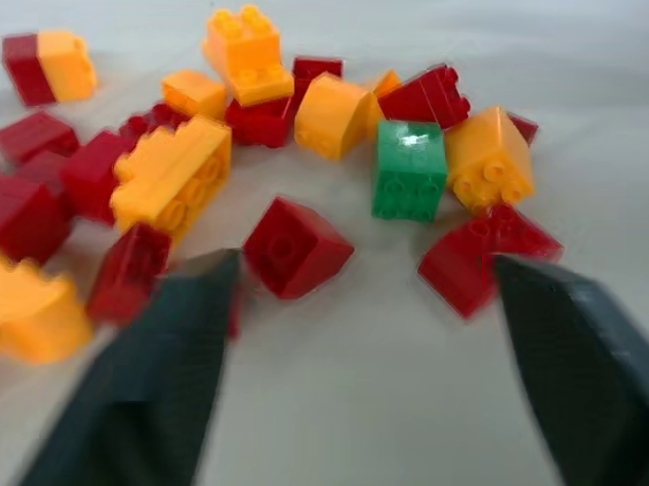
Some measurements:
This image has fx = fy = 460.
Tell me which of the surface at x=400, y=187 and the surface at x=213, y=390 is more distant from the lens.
The surface at x=400, y=187 is deeper.
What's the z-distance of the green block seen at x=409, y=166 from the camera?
It's roughly 19.2 cm from the lens.
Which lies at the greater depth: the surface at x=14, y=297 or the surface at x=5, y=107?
The surface at x=5, y=107 is further.
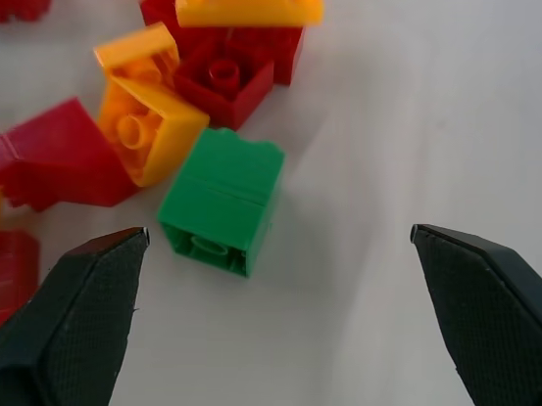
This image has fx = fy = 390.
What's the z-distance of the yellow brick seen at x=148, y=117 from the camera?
It's roughly 15.0 cm from the lens.
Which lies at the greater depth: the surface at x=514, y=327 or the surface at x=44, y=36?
The surface at x=44, y=36 is further.
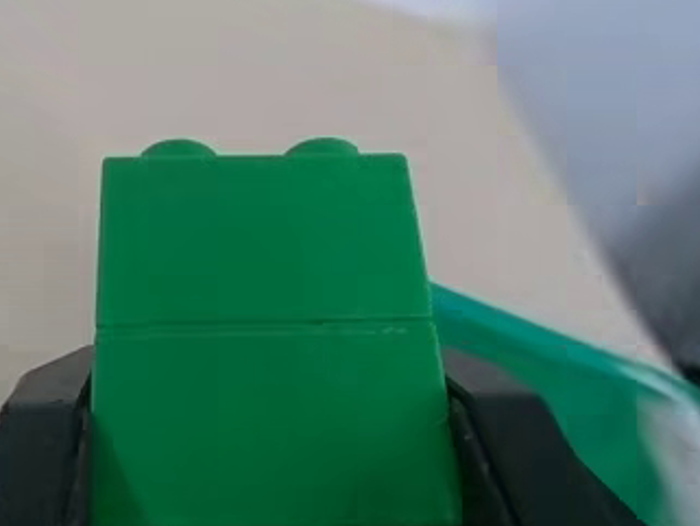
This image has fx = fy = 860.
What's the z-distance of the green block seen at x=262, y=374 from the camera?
It's roughly 7.7 cm from the lens.
